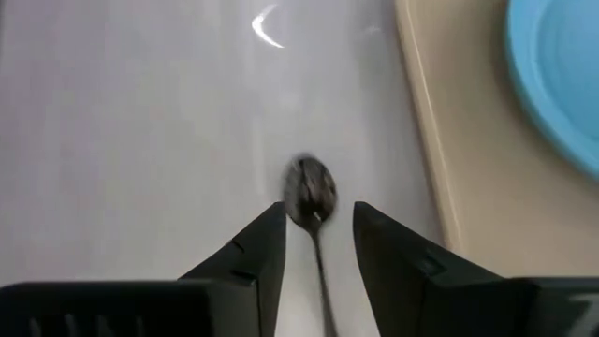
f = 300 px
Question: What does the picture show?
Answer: A black gripper's two fingers are over a dark spoon on a pale surface, with a tan area and part of a round blue object at the right.

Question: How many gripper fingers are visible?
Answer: Two fingers

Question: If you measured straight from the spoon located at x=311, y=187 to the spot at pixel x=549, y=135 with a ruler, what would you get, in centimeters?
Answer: roughly 16.7 centimetres

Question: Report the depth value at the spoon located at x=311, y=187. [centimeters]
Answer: 23.2 centimetres from the camera.

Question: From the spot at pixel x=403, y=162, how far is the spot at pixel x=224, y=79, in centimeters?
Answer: About 15.8 centimetres.

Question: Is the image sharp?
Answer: No, the image looks soft and blurry.

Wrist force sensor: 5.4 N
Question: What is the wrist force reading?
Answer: The wrist force sensor reads 5.4 N.

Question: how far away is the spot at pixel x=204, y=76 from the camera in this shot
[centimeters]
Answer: I'd estimate 25.4 centimetres.

